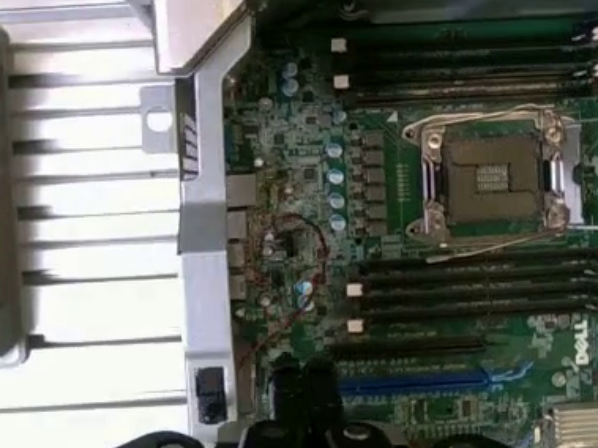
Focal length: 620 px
checking depth order, pixel (218, 346) or pixel (556, 108) nearer the camera?
pixel (218, 346)

is the camera less than 900 mm away from pixel (150, 81)
(Y/N)
Y

Depth estimate for pixel (524, 409), please.
378 mm

What's the as-the-crow-flies distance from pixel (292, 160) to pixel (150, 81)?
98 mm

What's the range from the camera to pixel (3, 313)?
355 mm

how far is pixel (556, 108) from pixel (524, 409) in real life
177 mm

I'd like the distance from the camera to pixel (370, 199).
356 mm

What depth does the camera see pixel (292, 160) at?
358 mm

